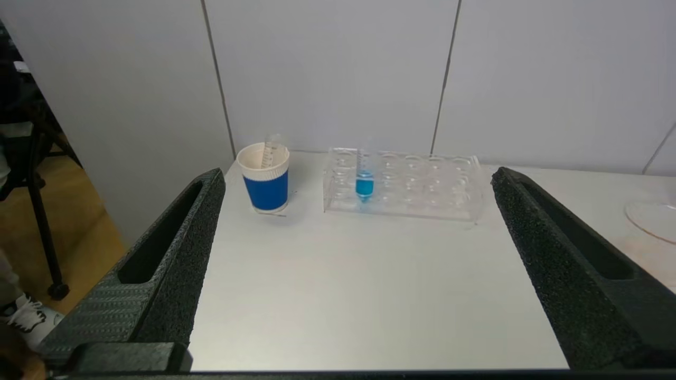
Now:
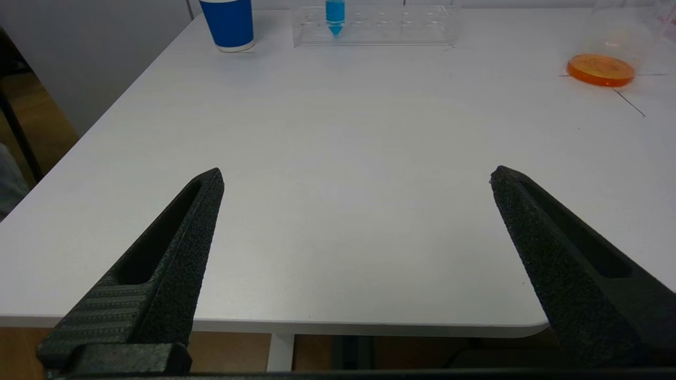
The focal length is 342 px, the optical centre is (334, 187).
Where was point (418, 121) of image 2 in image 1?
[434, 342]
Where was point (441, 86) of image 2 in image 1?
[460, 291]
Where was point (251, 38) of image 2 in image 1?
[285, 200]
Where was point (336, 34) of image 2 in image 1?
[363, 204]
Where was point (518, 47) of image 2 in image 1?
hidden
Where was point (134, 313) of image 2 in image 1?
on the gripper
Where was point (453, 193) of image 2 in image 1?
out of view
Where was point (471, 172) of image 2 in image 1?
out of view
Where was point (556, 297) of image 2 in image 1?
on the gripper
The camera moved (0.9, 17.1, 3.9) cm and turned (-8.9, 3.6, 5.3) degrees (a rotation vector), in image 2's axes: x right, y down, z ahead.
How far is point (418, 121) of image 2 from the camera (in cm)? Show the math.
Match in image 1: (434, 342)
Lens distortion: small
Without the rotation = (434, 342) rotated by (8.9, -3.6, -5.3) degrees = (417, 272)
Parallax in y = 272 - 121 = 151 px
Pixels from centre = 272 - 187 = 85 px
Depth = (focal length · move down - pixels from centre · move ahead) / parallax = (342 · 17.1 - 85 · 3.9) / 151 = (5848.2 - 331.5) / 151 = 5516.7 / 151 = 36.5 cm
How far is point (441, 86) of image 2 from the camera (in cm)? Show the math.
Match in image 1: (460, 291)
Lens distortion: small
Without the rotation = (460, 291) rotated by (8.9, -3.6, -5.3) degrees = (439, 223)
Parallax in y = 223 - 86 = 137 px
Pixels from centre = 223 - 187 = 36 px
Depth = (focal length · move down - pixels from centre · move ahead) / parallax = (342 · 17.1 - 36 · 3.9) / 137 = (5848.2 - 140.4) / 137 = 5707.8 / 137 = 41.7 cm
